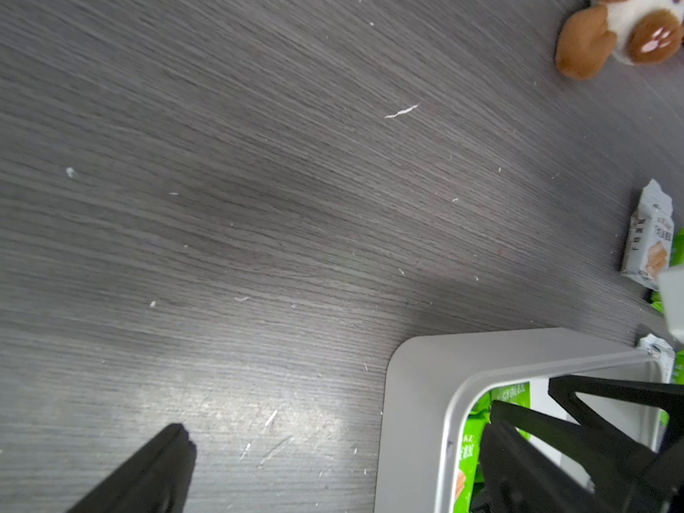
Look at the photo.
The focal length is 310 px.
[request] If one sentence says the white-wrapped cookie packet at (651,231) is not left of centre and another says the white-wrapped cookie packet at (651,231) is not right of centre, which sentence is wrong, the second or the first?
[reply] the second
[request] If the arm picks up objects in order from the left of the image to the right, which does it grab first, the green cookie packet at (469,474) or the white-wrapped cookie packet at (651,231)?
[reply] the green cookie packet
[request] Starting at the middle of the photo, does the path to the green cookie packet at (469,474) head away from or towards the right border?
[reply] towards
